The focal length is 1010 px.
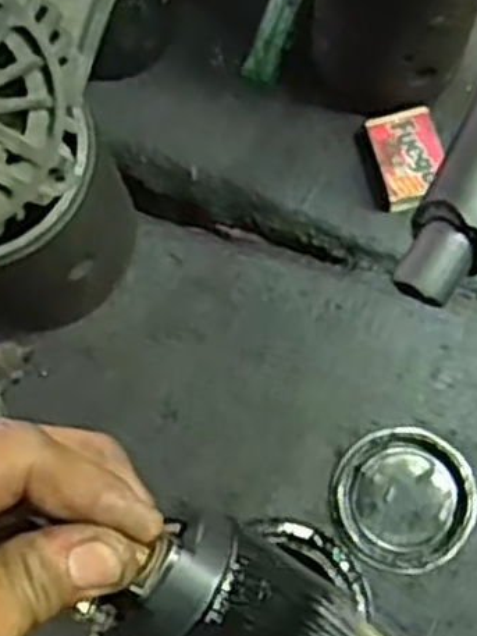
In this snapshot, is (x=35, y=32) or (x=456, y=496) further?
(x=456, y=496)

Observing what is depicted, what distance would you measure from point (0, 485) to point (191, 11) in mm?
425

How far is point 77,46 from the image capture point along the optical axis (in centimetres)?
42.6

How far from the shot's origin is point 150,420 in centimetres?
55.9

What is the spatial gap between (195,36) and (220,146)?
0.071m

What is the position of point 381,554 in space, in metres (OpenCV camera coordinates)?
(0.076, 0.126, 0.529)

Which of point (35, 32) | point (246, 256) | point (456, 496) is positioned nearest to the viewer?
point (35, 32)

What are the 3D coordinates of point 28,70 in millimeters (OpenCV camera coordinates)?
(-83, -98, 404)

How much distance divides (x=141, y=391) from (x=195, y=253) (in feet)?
0.278

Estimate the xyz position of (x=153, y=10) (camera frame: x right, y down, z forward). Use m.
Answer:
(-0.046, -0.170, 0.561)

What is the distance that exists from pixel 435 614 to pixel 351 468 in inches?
3.47

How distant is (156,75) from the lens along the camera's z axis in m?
0.606

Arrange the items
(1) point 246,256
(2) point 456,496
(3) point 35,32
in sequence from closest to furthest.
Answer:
(3) point 35,32 → (2) point 456,496 → (1) point 246,256

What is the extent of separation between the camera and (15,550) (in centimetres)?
27.2

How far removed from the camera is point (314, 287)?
574mm

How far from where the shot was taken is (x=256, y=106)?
60.5 cm

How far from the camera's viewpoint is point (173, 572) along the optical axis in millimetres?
283

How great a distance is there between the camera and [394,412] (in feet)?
1.809

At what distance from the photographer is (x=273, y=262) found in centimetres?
58.1

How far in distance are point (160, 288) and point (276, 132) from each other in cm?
11.7

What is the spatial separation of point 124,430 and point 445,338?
186mm

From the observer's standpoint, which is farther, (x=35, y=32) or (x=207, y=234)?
(x=207, y=234)
